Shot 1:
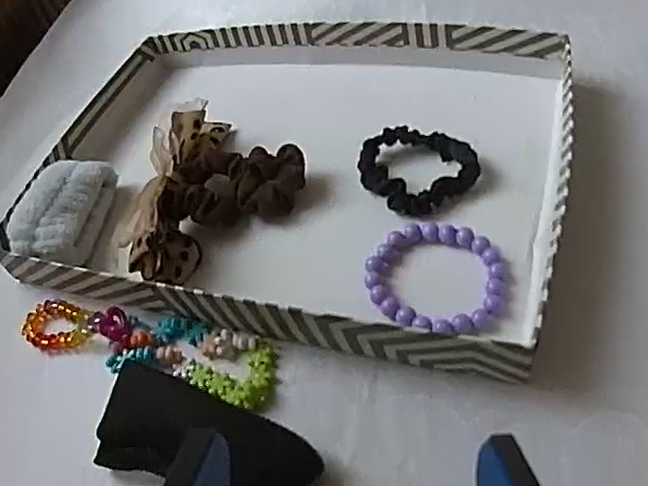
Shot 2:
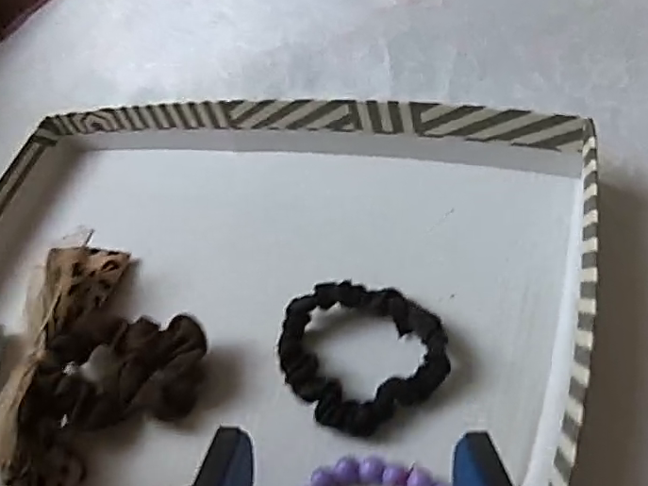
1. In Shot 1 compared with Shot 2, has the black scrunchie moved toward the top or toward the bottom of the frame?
toward the top
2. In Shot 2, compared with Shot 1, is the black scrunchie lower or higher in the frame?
lower
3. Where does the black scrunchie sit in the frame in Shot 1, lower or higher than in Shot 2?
higher
